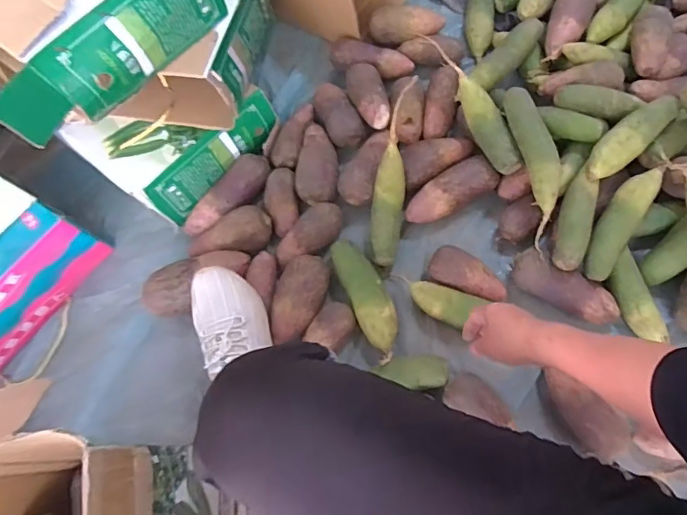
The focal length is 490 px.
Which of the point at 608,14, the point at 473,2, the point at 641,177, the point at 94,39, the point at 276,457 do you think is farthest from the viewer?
the point at 473,2

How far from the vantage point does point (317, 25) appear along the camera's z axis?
1.002 m

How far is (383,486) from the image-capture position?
407 millimetres

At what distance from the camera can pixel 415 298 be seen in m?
0.816

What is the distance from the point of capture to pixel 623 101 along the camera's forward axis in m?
0.755

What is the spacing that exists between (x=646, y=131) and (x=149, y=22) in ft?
2.477

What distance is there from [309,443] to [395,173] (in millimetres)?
503

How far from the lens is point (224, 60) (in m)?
0.766

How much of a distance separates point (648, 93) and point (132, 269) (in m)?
0.983

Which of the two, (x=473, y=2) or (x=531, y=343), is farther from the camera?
(x=473, y=2)

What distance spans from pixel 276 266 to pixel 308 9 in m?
0.533

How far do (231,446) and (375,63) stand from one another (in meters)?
0.777

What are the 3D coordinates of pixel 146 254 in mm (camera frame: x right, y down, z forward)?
(-342, -15, 964)

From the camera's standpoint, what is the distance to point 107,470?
48.4cm

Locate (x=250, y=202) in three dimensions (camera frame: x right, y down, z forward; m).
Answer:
(-0.162, -0.108, 0.938)

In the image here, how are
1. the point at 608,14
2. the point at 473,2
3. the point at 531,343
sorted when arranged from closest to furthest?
the point at 531,343 < the point at 608,14 < the point at 473,2

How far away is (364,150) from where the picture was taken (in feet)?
2.905

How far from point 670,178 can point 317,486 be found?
0.698 m

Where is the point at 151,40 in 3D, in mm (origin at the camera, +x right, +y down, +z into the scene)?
(-250, -294, 674)

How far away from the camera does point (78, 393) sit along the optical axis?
936 millimetres

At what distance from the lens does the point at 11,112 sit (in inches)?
23.24

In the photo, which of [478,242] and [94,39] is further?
[478,242]

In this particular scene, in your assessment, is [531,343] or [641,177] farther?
[641,177]
